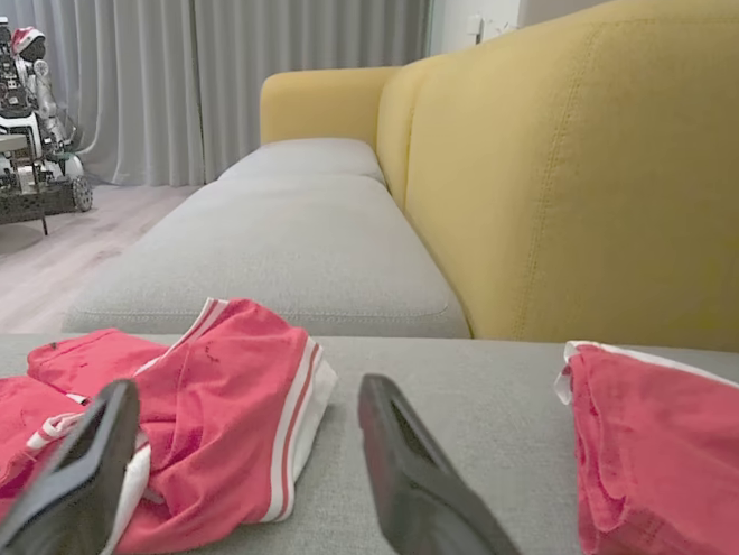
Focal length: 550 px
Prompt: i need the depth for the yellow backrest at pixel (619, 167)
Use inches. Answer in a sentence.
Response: The camera is 24.4 inches from the yellow backrest at pixel (619, 167).

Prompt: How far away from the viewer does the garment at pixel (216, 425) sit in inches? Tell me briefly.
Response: Approximately 10.4 inches.

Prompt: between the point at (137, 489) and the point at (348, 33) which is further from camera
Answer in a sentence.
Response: I'd go with the point at (348, 33).

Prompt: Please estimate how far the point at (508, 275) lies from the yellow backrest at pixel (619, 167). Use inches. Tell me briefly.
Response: Somewhere around 5.9 inches.

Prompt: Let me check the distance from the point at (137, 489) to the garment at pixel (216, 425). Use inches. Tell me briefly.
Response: Best guess: 2.0 inches.

